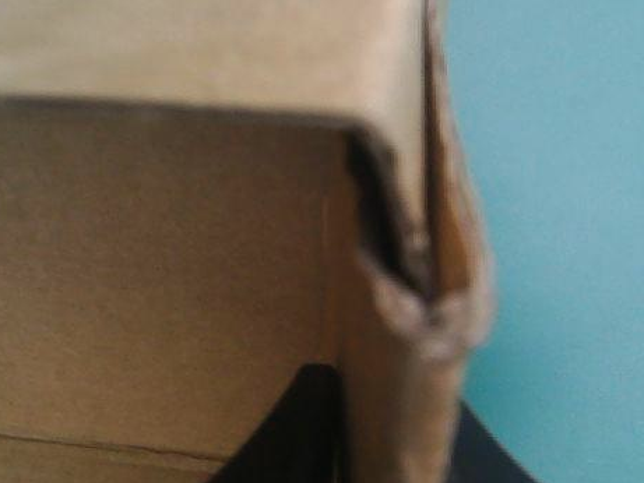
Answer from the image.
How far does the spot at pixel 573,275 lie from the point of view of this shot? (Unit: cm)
about 22.5 centimetres

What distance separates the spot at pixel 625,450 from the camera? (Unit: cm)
about 22.0 centimetres

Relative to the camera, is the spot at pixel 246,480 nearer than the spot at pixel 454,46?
yes

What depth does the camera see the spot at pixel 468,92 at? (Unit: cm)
about 23.4 centimetres

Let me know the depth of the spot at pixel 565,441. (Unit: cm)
about 22.3 centimetres

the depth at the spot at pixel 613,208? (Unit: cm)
about 22.4 centimetres

